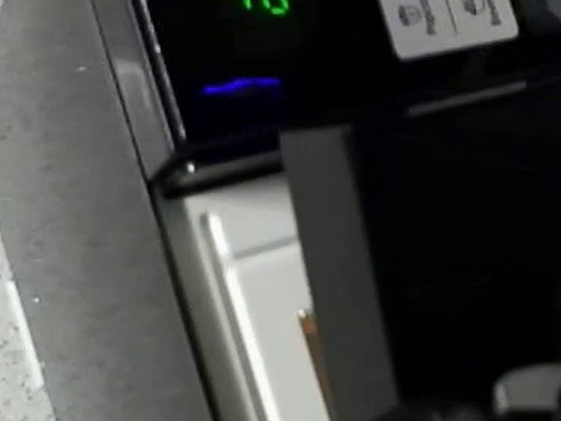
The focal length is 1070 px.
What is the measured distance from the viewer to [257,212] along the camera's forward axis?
266 mm

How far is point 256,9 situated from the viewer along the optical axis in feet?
0.852

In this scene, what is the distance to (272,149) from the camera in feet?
0.839

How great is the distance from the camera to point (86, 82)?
0.296 meters

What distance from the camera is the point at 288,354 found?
26.3 cm

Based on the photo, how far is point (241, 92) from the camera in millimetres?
255

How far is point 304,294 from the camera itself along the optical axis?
26.6 cm

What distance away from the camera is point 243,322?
263mm

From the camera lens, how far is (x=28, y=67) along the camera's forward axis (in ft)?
1.206
